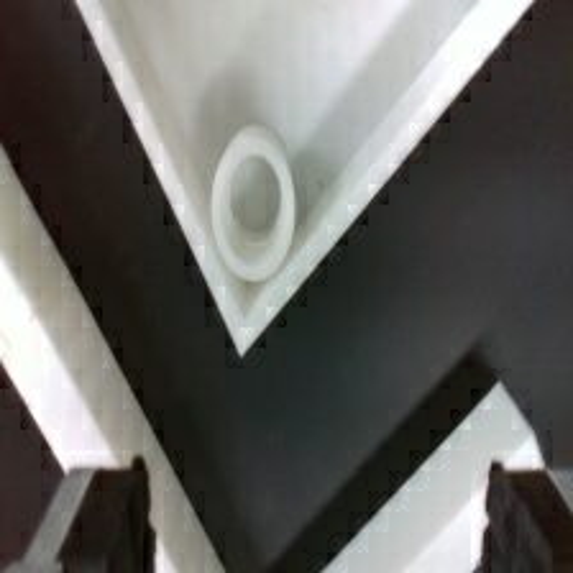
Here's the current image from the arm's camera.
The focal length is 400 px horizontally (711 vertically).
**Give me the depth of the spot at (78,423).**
In this image, the depth of the spot at (78,423) is roughly 16.8 cm.

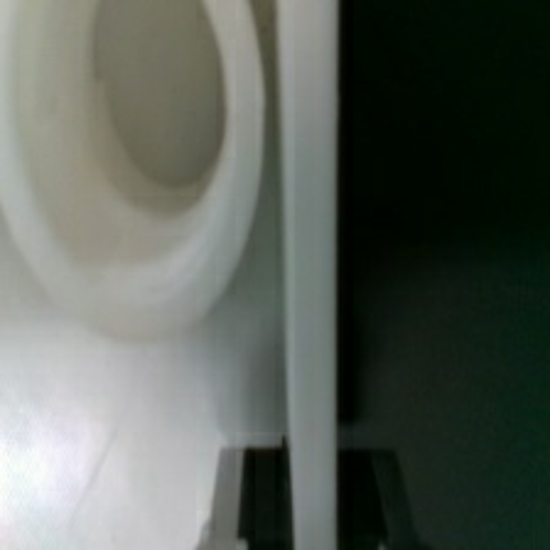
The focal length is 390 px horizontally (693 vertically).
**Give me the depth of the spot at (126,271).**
In this image, the depth of the spot at (126,271) is roughly 6.2 cm.

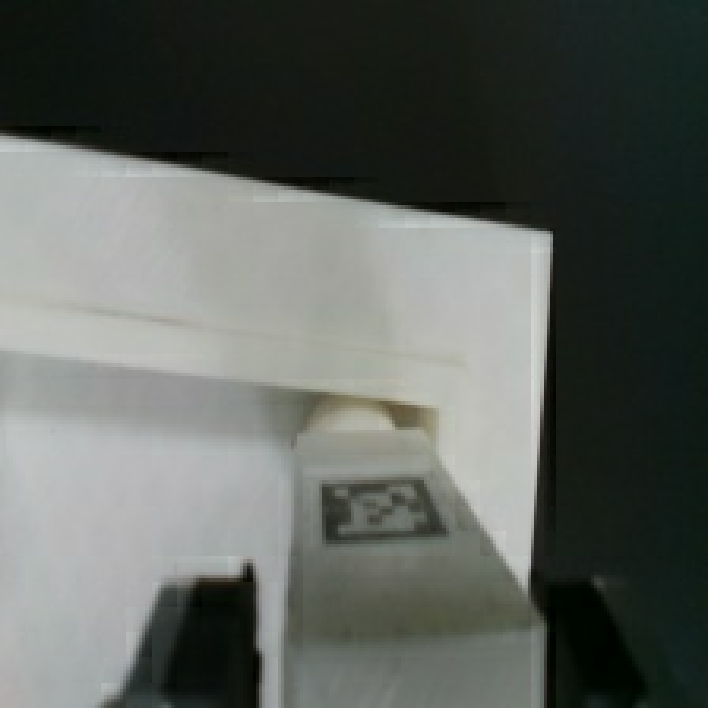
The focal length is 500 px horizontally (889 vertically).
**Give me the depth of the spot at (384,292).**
In this image, the depth of the spot at (384,292) is roughly 12.0 cm.

